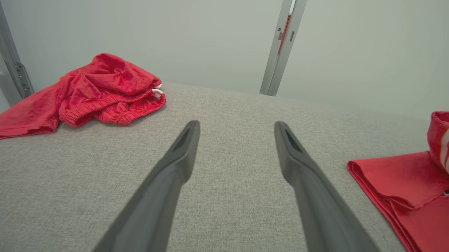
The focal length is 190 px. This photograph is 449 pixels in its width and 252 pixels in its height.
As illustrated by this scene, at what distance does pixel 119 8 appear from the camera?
611 millimetres

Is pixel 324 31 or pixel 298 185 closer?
pixel 298 185

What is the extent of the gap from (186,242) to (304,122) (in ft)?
0.970

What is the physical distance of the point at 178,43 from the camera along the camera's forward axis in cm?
67.5

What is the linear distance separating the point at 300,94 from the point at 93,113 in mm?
740

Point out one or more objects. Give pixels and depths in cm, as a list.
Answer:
- grey metal post (280, 38): 66.6 cm

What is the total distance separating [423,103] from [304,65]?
0.635 metres

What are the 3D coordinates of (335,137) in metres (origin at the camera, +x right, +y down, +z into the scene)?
(0.206, 0.021, 0.338)

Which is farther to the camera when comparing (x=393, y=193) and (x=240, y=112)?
(x=240, y=112)

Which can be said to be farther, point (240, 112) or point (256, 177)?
point (240, 112)

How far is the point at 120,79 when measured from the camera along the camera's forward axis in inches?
12.21

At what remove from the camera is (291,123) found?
358mm

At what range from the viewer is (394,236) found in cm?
20.3

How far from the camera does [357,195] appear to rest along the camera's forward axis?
240mm

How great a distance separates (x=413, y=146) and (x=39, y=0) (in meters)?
1.146

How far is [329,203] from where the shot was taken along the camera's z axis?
0.061 metres

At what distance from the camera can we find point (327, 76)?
74.3cm

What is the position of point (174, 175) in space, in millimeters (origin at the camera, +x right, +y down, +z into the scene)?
(-20, 20, 76)
